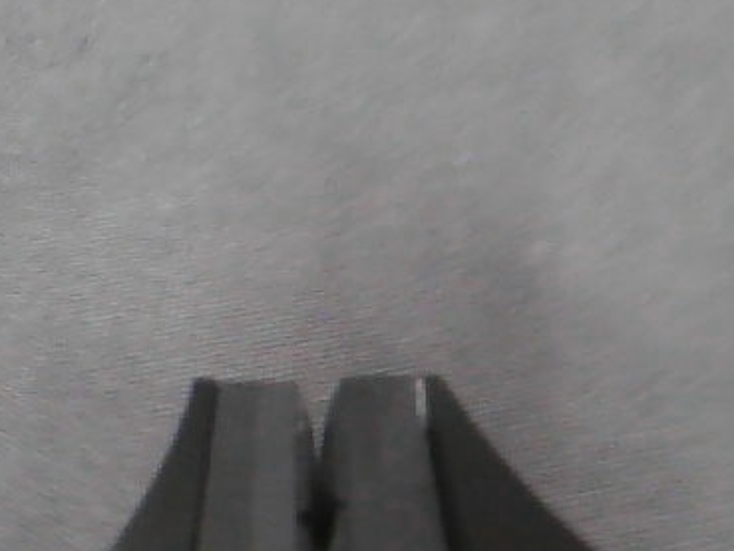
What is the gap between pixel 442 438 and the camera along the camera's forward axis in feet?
0.331

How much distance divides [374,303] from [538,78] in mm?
82

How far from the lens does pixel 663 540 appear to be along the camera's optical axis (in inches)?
9.09

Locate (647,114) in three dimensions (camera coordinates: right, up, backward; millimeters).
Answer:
(77, 44, -272)

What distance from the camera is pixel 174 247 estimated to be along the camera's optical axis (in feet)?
0.818

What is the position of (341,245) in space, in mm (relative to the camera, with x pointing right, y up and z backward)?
(-7, 8, -253)

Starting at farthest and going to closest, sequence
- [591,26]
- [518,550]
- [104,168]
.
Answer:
[591,26], [104,168], [518,550]

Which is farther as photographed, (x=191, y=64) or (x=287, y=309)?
(x=191, y=64)

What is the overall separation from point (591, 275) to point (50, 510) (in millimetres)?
141

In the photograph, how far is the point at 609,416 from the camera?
0.241 meters

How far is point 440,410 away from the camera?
0.106m

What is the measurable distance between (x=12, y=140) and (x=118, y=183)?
0.104ft

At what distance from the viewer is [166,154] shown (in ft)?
0.849

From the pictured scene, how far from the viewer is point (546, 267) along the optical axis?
0.254 meters

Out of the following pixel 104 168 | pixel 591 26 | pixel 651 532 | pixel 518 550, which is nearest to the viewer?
pixel 518 550

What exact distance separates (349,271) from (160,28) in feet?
0.298

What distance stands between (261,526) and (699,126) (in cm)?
21.8

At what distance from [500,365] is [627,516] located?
4.3 centimetres

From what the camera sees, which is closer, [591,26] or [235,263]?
[235,263]

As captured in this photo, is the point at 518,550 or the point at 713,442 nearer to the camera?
the point at 518,550

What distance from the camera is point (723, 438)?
24.1 cm

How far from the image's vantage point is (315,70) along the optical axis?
0.271 metres

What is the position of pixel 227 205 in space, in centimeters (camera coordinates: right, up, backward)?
(-3.6, 1.8, -25.4)
